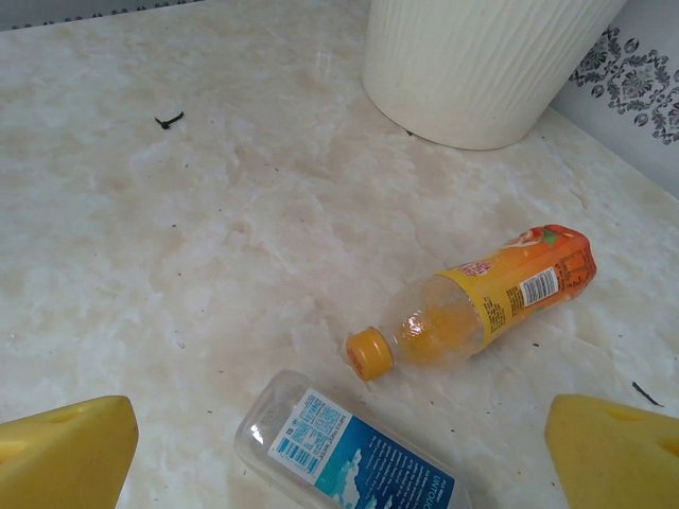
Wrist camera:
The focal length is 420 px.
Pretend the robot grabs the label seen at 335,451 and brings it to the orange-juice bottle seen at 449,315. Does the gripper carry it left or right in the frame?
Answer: right
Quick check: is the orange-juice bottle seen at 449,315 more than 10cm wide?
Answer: no
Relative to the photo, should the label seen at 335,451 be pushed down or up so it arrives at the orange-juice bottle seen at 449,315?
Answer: up
